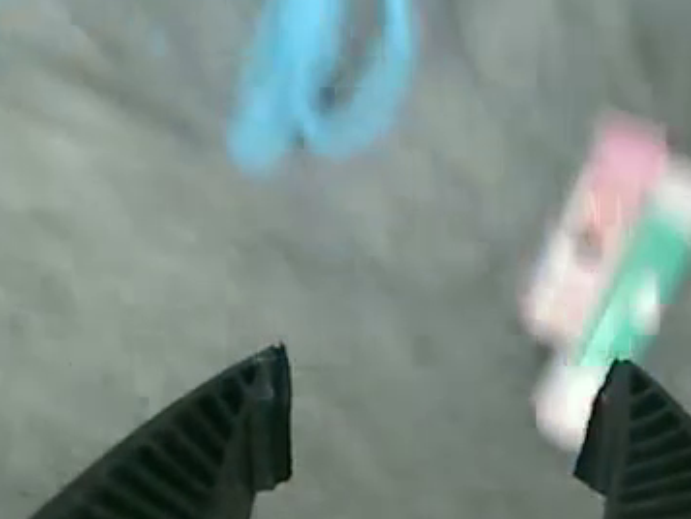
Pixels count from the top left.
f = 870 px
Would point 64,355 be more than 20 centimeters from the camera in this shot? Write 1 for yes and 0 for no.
1

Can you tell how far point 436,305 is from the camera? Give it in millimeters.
247 millimeters

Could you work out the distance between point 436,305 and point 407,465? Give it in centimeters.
5.2 centimeters

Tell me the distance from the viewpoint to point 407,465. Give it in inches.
10.3 inches

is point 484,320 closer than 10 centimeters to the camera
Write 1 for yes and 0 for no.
0

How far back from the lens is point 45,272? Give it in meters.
0.243 meters

